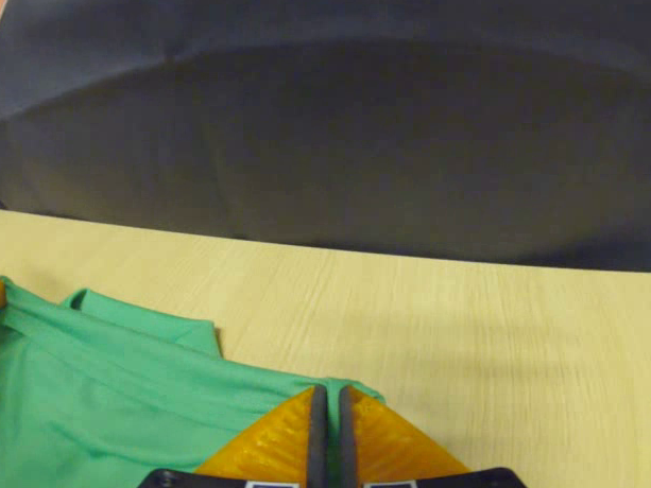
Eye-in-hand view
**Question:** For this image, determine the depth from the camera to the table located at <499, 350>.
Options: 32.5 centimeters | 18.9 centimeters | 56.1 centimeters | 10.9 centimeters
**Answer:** 18.9 centimeters

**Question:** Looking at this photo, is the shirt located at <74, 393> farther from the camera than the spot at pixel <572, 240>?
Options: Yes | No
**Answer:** No

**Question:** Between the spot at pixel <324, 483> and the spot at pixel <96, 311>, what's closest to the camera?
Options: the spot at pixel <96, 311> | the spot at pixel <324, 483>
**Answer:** the spot at pixel <324, 483>

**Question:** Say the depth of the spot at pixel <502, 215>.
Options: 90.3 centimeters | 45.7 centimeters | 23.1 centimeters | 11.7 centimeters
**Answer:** 23.1 centimeters

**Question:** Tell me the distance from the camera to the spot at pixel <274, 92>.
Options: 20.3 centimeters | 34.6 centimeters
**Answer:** 20.3 centimeters

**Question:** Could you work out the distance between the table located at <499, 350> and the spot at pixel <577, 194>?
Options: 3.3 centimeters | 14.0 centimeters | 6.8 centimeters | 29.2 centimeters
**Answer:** 14.0 centimeters

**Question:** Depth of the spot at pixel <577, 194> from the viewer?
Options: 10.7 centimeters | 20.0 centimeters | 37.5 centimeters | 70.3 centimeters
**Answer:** 20.0 centimeters

